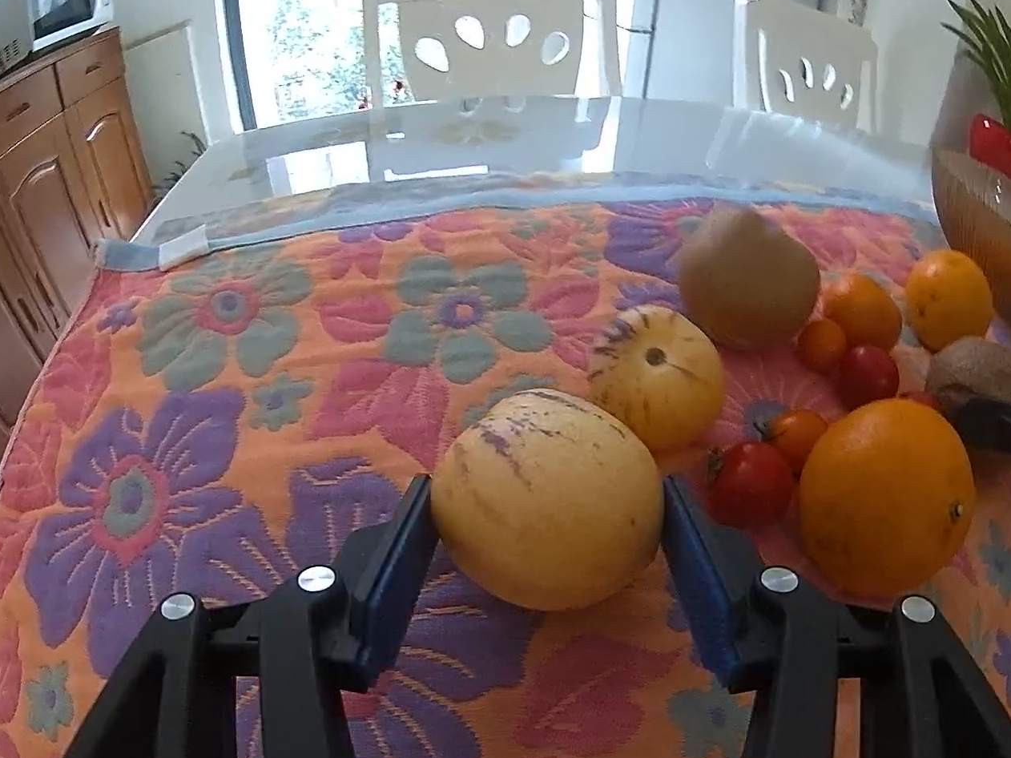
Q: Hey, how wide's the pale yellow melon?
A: 4.8 cm.
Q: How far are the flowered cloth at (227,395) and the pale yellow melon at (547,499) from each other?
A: 14.1 cm.
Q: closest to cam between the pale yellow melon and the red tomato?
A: The pale yellow melon.
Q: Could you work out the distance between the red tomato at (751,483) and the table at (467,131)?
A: 37.8 cm.
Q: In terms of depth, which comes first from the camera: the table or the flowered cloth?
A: The flowered cloth.
